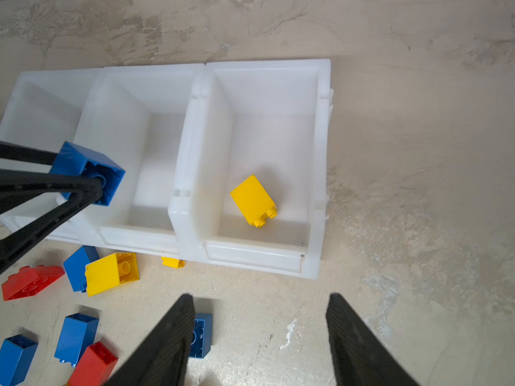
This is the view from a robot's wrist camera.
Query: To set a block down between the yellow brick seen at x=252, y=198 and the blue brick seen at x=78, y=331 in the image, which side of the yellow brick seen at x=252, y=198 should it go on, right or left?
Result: left
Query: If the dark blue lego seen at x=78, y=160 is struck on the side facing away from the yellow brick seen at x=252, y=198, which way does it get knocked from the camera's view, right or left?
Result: right
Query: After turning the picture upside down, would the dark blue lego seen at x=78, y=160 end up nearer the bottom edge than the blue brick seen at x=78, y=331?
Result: yes
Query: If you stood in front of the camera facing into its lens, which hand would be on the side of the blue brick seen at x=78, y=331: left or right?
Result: right
